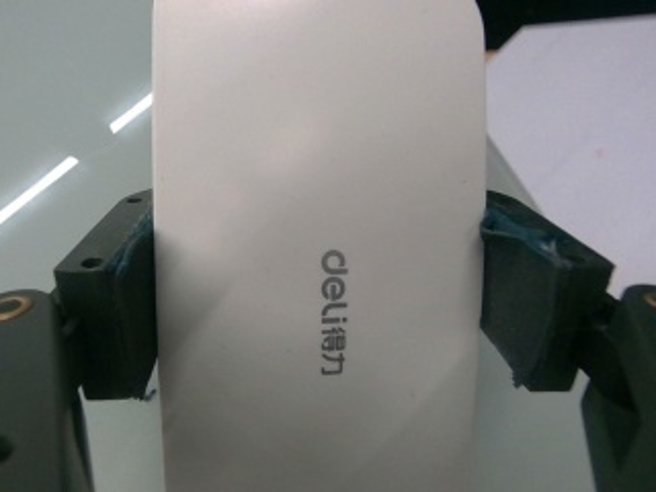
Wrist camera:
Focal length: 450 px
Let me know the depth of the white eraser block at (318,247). about 3.7 inches
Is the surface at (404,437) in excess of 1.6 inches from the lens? yep
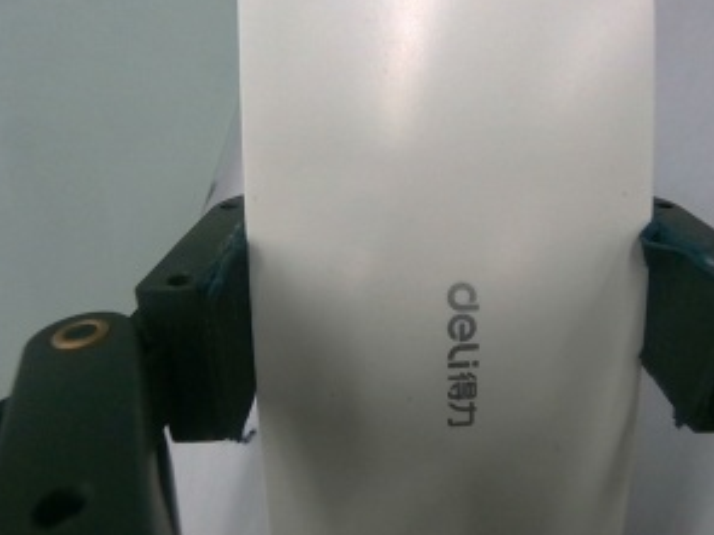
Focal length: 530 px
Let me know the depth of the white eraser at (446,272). about 3.5 inches
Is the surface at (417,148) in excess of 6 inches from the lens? nope
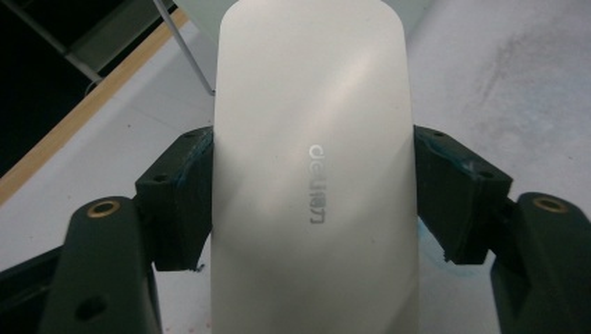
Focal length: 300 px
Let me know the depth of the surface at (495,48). about 8.6 inches
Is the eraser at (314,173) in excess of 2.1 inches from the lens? yep
